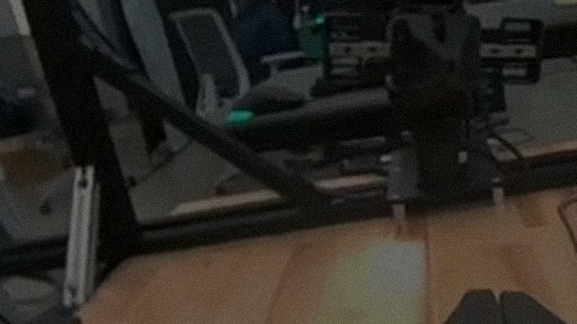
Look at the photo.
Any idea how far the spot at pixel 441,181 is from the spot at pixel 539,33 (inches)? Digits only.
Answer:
8.7
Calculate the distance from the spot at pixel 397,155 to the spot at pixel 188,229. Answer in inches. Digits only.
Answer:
9.9
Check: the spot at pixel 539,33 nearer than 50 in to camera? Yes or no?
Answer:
yes
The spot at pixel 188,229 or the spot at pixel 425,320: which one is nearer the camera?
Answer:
spot at pixel 425,320
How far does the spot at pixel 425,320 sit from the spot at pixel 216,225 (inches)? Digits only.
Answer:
13.9
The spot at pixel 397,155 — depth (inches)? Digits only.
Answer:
32.8
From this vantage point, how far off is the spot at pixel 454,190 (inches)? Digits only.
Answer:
28.7
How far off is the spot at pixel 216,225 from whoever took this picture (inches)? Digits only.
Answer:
32.1
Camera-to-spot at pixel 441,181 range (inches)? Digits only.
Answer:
29.4
